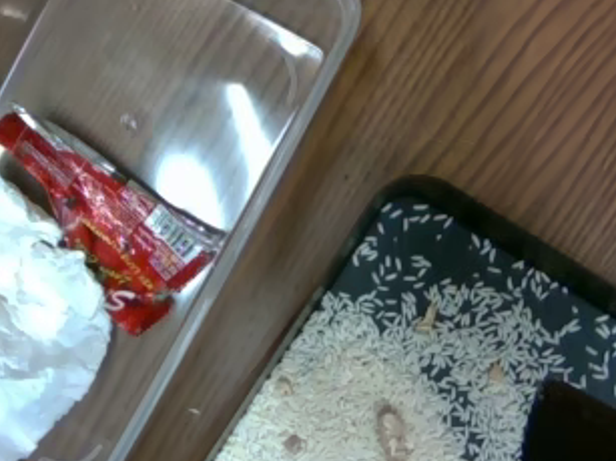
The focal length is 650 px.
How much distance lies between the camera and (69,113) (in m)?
0.35

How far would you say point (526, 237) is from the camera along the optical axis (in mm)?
345

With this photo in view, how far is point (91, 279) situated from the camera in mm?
324

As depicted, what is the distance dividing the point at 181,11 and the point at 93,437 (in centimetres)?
24.4

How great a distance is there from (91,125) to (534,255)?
0.800ft

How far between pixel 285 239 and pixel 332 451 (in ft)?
0.37

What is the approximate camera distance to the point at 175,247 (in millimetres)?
337

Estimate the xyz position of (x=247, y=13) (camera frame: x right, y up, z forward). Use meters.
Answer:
(-0.033, 0.118, 0.345)

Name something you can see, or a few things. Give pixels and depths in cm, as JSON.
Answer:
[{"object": "crumpled matt paper napkin", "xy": [9, 327], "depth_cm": 33.2}, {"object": "table", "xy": [580, 19], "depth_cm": 34.2}, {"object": "shiny red wrapper", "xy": [101, 209], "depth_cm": 33.0}]

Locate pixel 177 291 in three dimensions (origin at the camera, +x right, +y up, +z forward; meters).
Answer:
(-0.069, -0.032, 0.338)

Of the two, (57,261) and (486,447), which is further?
(486,447)

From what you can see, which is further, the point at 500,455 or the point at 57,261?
the point at 500,455

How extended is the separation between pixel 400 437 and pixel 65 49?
278 millimetres

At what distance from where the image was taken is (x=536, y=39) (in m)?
0.34

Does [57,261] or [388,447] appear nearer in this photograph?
[57,261]

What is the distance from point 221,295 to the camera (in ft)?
1.17

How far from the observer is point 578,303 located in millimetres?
346

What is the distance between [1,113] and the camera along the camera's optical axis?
35.3cm
